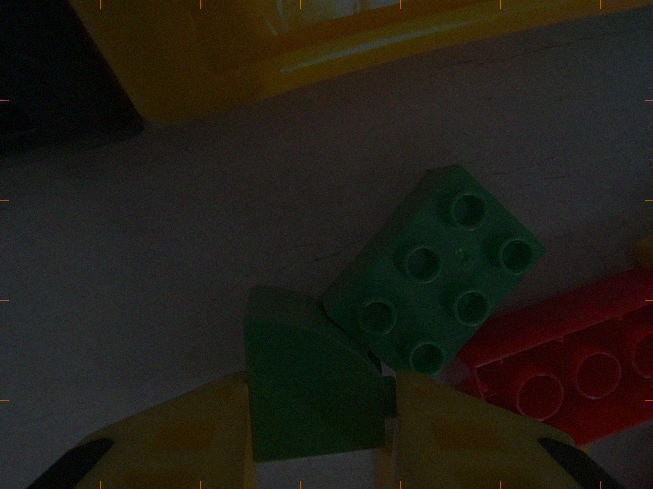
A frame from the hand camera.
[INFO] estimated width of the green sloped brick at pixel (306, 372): 0.03 m
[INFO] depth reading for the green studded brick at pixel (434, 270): 0.09 m
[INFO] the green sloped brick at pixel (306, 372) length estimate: 0.04 m
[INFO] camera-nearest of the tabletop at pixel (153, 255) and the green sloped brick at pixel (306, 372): the green sloped brick
